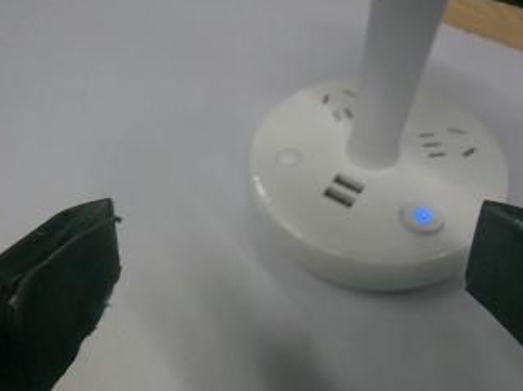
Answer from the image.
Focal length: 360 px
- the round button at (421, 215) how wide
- ~1.6cm
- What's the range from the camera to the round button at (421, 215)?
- ~14.3cm
